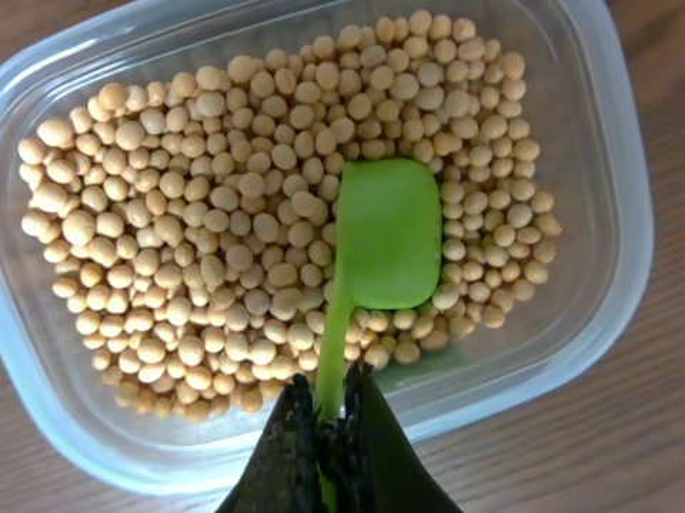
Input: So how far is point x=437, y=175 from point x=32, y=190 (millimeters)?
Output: About 109 millimeters.
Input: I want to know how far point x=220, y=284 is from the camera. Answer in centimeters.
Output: 12.8 centimeters or so.
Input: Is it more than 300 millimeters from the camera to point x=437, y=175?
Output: no
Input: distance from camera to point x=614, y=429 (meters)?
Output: Around 0.207 meters.
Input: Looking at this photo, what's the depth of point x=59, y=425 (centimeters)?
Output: I'd estimate 11.0 centimeters.
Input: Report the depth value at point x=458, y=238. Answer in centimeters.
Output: The depth is 14.0 centimeters.
